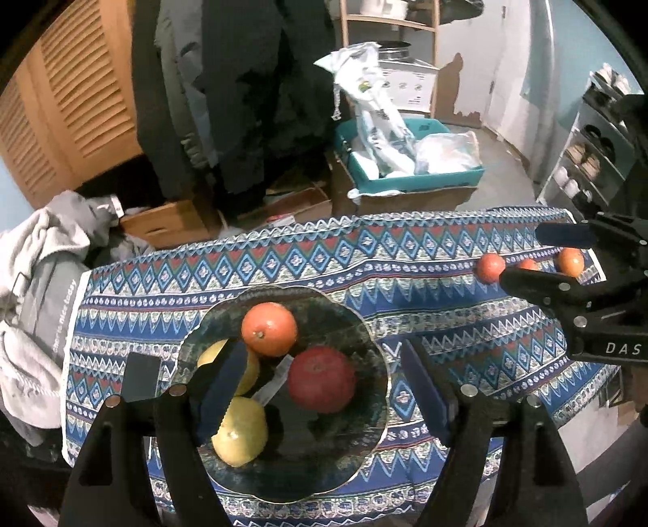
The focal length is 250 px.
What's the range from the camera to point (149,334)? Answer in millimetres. roughly 303 millimetres
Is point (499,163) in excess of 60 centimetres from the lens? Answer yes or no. yes
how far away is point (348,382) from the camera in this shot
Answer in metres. roughly 0.220 metres
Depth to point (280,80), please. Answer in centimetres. roughly 42.4 centimetres
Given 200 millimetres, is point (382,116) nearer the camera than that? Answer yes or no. no
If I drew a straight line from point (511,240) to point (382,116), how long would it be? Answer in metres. roughly 0.360 metres
